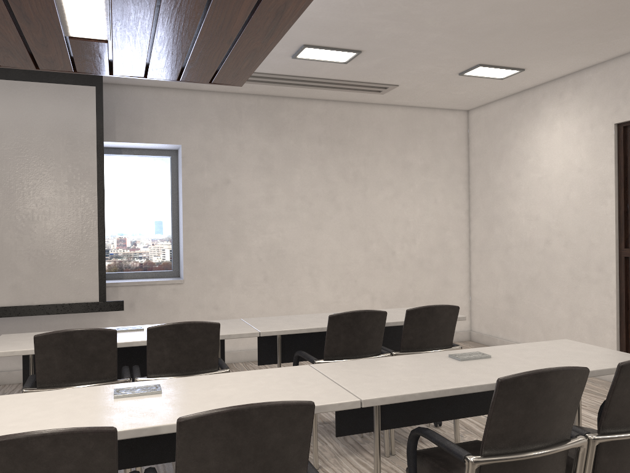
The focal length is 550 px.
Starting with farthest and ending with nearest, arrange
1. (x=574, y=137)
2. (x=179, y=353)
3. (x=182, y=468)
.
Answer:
(x=574, y=137) > (x=179, y=353) > (x=182, y=468)

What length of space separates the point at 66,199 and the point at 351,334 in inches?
119

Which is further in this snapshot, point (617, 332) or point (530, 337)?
point (530, 337)

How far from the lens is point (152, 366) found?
2860 mm

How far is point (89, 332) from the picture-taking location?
2.68 meters

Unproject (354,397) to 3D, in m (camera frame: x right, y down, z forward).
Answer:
(0.15, 0.59, 2.00)

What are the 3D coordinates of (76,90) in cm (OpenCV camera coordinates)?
(-211, -129, 482)

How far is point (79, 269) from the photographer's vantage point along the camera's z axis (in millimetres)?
4830

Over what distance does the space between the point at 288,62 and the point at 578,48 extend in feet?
8.17

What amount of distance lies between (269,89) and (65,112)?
2.05 meters

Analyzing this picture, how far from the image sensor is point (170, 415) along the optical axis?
1.83 meters

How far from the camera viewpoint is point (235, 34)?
294cm

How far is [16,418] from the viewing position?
1.82 metres

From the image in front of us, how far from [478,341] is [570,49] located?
3.59 meters

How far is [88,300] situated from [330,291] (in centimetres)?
263

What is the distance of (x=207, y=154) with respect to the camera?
5843mm

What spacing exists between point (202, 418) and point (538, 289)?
5198 millimetres

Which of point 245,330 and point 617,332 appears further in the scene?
point 617,332

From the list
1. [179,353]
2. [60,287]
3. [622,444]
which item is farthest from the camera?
[60,287]

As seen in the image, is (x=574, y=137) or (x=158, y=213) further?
(x=158, y=213)

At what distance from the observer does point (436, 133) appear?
681cm

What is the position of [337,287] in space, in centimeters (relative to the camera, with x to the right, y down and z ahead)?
(26, 59, 635)

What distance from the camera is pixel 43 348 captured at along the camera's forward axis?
2.64m
